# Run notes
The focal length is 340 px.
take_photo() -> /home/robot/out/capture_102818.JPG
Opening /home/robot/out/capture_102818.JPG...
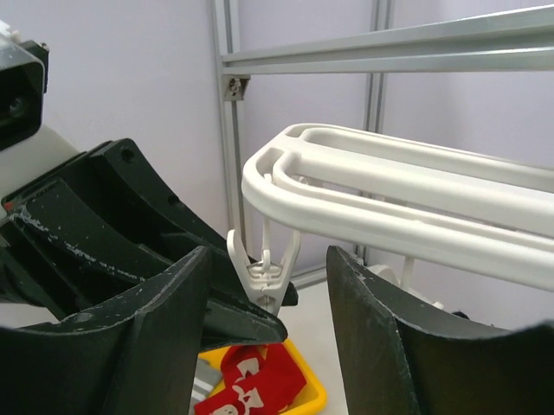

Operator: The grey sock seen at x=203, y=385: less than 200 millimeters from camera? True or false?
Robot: false
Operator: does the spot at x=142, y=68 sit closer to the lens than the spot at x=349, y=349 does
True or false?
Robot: false
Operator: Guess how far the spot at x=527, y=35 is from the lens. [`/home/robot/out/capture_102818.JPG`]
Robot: about 176 millimeters
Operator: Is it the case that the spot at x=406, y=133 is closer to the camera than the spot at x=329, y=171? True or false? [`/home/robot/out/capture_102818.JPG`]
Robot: false
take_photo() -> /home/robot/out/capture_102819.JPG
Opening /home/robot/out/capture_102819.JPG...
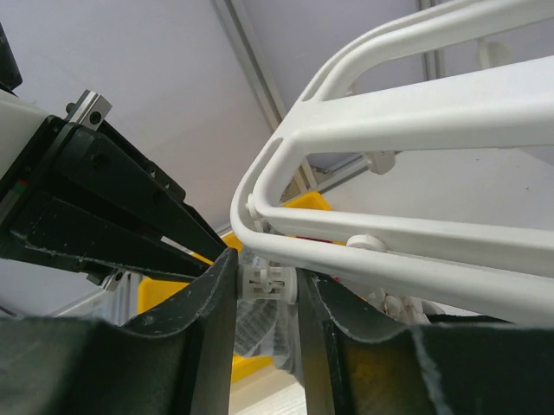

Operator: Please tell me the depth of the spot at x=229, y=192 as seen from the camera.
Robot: about 706 millimeters
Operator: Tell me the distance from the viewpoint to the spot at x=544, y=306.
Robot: about 70 millimeters
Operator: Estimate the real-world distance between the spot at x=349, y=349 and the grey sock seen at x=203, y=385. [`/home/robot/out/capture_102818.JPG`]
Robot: about 490 millimeters
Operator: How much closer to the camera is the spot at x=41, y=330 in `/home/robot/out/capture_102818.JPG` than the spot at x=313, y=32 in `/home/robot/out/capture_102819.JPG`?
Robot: 513 millimeters
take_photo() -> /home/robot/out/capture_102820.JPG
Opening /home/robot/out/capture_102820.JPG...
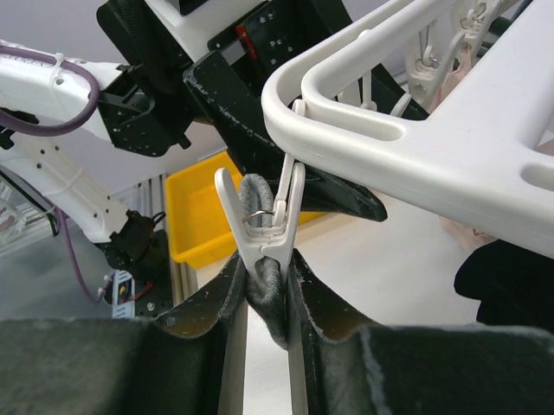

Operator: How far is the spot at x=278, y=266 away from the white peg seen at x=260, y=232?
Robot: about 13 millimeters
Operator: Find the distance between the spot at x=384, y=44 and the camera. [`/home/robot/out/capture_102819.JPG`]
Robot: about 144 millimeters
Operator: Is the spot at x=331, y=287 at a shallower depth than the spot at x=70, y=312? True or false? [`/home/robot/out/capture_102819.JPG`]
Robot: true
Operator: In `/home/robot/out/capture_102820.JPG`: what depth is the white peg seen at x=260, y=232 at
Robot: about 116 millimeters
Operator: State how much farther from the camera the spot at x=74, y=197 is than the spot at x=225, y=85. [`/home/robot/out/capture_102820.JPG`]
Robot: about 302 millimeters
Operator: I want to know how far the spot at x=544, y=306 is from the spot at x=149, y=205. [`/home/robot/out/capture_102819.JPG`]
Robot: about 148 millimeters
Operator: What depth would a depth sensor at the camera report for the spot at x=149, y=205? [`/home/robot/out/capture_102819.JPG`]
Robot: about 159 millimeters
